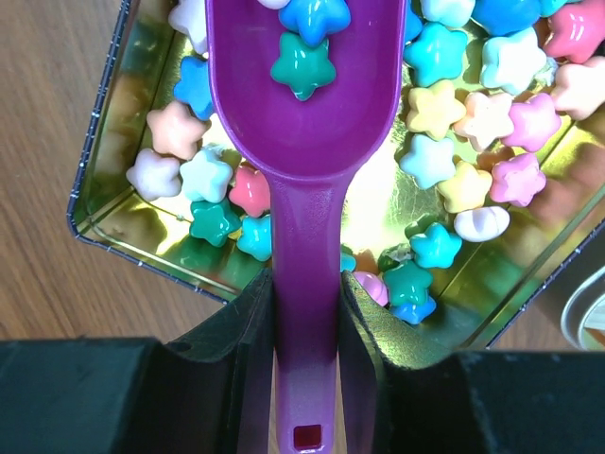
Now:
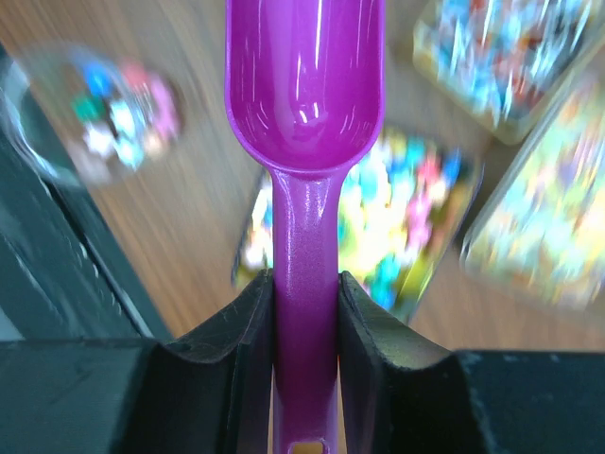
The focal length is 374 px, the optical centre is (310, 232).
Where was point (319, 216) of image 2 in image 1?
moved
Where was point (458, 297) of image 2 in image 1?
hidden
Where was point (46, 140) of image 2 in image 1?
out of view
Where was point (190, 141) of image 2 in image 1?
out of view
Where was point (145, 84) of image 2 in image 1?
out of view
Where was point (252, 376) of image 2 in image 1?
on the gripper
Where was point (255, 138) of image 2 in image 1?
moved
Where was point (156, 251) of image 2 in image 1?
out of view
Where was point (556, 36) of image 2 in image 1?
out of view
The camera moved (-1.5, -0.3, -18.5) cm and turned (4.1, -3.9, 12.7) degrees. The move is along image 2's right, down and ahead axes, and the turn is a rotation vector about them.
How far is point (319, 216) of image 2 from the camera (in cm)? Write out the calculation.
Same point in image 1: it moved, so can't triangulate
Estimated depth ≈ 11.8 cm
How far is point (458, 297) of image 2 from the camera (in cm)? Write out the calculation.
Same point in image 1: hidden, so can't triangulate
Estimated depth ≈ 40.1 cm
